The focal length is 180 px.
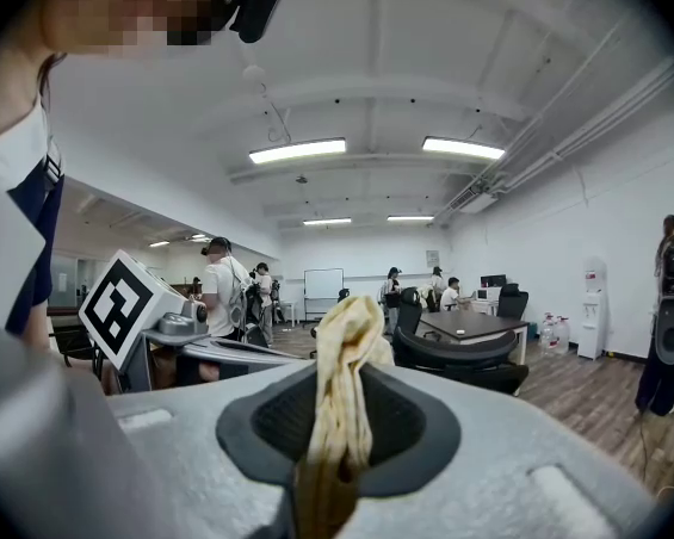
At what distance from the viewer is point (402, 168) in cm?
334.0

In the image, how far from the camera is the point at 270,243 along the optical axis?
551.1 cm

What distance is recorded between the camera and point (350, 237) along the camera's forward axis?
6.041 meters

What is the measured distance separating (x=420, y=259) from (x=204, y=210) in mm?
6198

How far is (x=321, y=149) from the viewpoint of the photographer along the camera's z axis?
2070 millimetres

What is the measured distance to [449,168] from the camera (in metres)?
3.226

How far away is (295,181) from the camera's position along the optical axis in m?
3.970

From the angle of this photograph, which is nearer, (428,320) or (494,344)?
(494,344)

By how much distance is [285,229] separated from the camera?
19.700 ft

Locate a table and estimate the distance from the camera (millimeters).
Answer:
(477, 323), 1544 millimeters

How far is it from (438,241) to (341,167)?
4.469 m

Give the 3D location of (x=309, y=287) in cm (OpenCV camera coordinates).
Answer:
(-90.1, 60.7, 586.2)

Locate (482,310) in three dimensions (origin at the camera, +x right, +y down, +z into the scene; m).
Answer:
(2.800, 0.783, 2.878)

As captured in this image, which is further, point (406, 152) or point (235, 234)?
point (235, 234)

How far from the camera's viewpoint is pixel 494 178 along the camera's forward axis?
9.227 feet

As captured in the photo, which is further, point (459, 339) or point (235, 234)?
point (235, 234)

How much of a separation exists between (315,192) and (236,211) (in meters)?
2.005

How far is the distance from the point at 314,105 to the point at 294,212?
3225 millimetres

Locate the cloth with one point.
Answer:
(340,366)
